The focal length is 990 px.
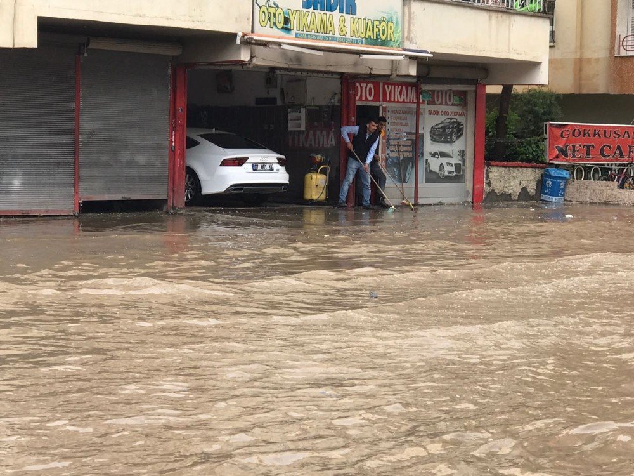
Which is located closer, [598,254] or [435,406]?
[435,406]

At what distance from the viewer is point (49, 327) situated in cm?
720

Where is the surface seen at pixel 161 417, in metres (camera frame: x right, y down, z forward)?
(-0.80, 0.93, 5.13)

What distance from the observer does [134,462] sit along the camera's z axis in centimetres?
446

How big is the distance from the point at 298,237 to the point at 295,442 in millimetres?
9029

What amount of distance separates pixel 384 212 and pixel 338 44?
3.53 metres

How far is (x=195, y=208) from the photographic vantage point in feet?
61.4

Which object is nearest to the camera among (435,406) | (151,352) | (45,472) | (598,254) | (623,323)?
(45,472)

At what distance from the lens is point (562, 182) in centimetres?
2398

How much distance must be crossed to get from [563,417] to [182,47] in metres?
13.3

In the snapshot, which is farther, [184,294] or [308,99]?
[308,99]

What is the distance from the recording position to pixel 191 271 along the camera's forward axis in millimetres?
10188

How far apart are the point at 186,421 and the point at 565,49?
91.2ft

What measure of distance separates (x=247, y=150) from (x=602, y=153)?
35.5 ft

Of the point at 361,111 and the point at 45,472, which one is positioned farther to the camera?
the point at 361,111

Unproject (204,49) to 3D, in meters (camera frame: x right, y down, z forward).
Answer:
(-1.94, -3.24, 17.08)

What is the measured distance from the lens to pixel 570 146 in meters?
24.6

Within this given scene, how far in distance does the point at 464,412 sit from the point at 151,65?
514 inches

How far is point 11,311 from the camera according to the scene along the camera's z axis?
7.70 metres

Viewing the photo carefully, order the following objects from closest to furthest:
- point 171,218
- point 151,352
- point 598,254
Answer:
point 151,352
point 598,254
point 171,218

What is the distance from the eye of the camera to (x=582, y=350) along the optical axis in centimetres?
701

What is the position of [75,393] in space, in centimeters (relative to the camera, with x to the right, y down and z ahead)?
(-135, 86, 552)

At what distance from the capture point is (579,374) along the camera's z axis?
6.35m
